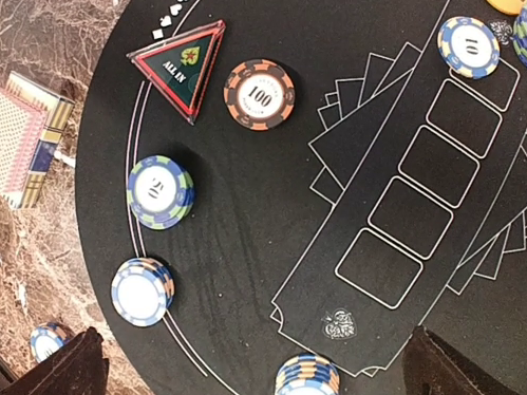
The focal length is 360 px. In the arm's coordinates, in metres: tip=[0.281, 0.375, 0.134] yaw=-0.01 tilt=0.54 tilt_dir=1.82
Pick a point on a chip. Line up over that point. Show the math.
Chip: pixel (258, 89)
Going straight down, the gripper lands at: (285, 276)
Offset right in the picture ~ -0.014 m
Offset up in the picture ~ 0.110 m
Picture right, in the arm's axes = (cos(yaw), sin(yaw)) = (cos(-0.01), sin(-0.01)) = (1.000, -0.010)
Picture up, in the arm's axes = (-sin(yaw), cos(yaw)) = (0.010, 1.000)
Move = offset right * picture right + offset up * picture up = -0.014 * (1.000, -0.010) + 0.110 * (0.010, 1.000) = (-0.013, 0.110) m
New position = tip + move = (0.281, 0.375) + (-0.013, 0.110) = (0.268, 0.485) m
Distance to move = sqrt((-0.013)**2 + 0.110**2) = 0.111 m
Lined up to begin with (within 0.02 m)? 0.111 >= 0.02, so no
